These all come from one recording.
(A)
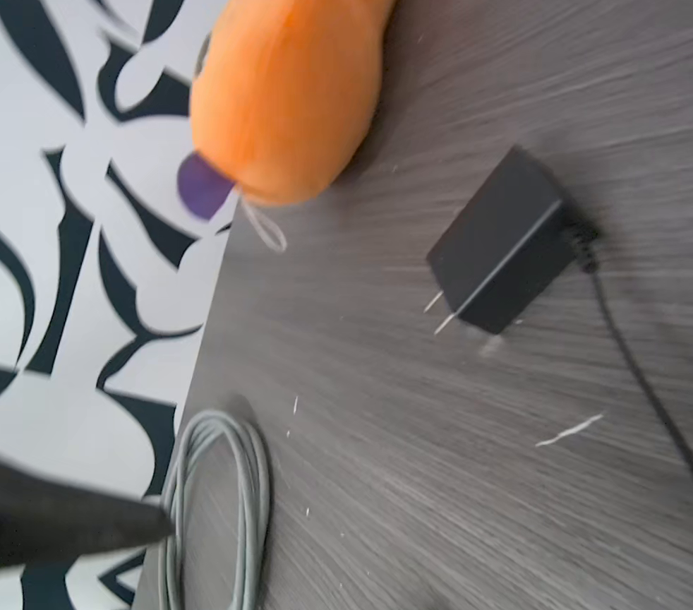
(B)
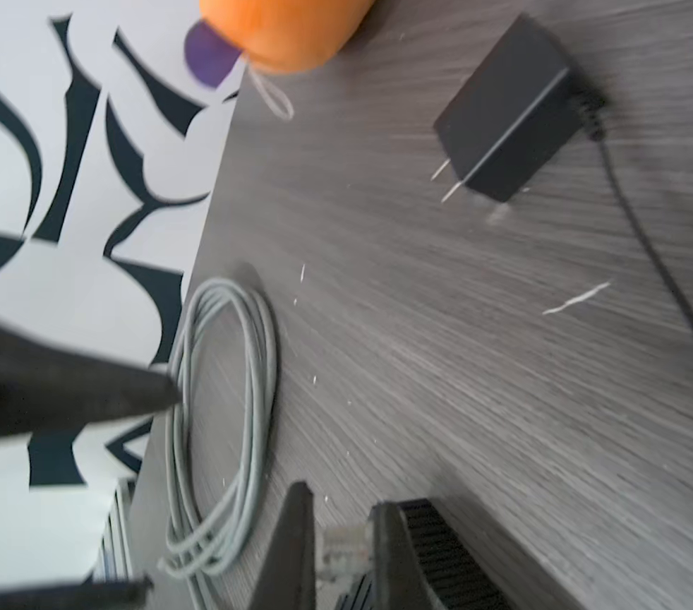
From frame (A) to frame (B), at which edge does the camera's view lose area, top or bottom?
top

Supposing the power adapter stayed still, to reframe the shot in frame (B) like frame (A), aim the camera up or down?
up

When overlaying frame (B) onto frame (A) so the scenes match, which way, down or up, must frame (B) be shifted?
down

